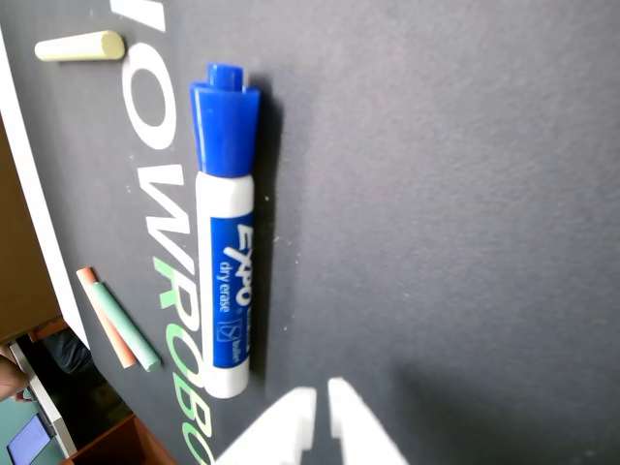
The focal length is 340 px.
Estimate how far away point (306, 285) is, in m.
0.106
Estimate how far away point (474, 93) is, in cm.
6.2
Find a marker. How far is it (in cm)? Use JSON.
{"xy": [225, 107], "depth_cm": 8.3}
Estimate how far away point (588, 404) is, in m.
0.065
